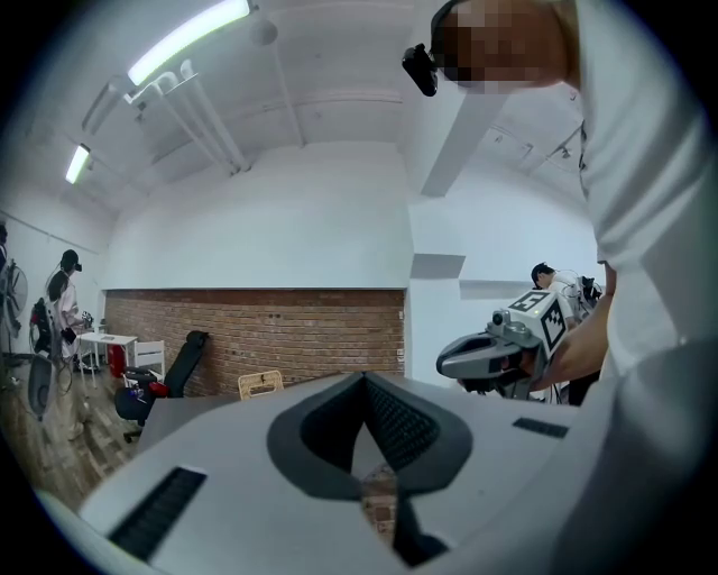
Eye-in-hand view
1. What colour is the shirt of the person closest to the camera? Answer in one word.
White
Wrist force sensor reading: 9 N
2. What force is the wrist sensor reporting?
The wrist sensor is reporting a force of 9 N.
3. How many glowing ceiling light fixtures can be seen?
Two lights
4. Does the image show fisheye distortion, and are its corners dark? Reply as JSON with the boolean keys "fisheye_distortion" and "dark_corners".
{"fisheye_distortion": true, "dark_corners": true}
5. Distance from camera to the spot at 327,359: does it exceed 2.5 m? Write 1 for yes and 0 for no.
0
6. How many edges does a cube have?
A cube has twelve edges.
